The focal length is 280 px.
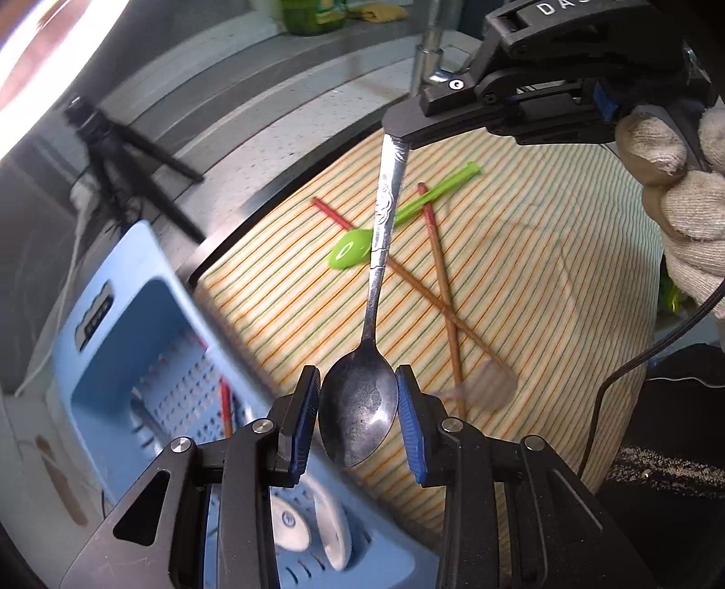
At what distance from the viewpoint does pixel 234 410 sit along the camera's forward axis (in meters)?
0.199

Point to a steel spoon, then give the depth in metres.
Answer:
(367, 381), 0.115 metres

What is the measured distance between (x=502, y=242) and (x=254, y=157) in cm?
29.8

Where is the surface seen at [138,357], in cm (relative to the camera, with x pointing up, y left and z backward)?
(-5.1, 19.6, -18.8)

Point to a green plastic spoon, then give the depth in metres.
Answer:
[354,247], 0.210 metres

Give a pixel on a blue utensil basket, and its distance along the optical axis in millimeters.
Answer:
(149, 363), 204 millimeters

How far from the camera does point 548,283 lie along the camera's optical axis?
20.8cm

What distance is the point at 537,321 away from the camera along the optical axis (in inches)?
7.85

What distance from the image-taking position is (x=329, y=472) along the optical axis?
12.4 centimetres

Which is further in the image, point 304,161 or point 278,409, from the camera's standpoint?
point 304,161

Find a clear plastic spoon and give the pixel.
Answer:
[490,385]

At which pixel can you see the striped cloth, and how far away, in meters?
[544, 272], 0.211 meters

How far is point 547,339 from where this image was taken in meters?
0.194

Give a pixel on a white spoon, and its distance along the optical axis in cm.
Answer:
[326, 530], 15.2 cm

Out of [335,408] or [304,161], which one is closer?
[335,408]

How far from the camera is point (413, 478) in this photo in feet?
0.545

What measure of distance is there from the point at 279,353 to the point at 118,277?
147mm

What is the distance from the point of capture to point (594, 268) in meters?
0.208

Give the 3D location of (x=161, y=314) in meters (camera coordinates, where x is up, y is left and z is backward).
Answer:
(-0.011, 0.159, -0.186)

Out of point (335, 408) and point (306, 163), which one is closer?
point (335, 408)

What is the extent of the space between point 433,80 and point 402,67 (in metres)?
0.181

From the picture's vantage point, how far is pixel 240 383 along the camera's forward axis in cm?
13.7

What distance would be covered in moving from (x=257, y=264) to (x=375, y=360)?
5.52 inches
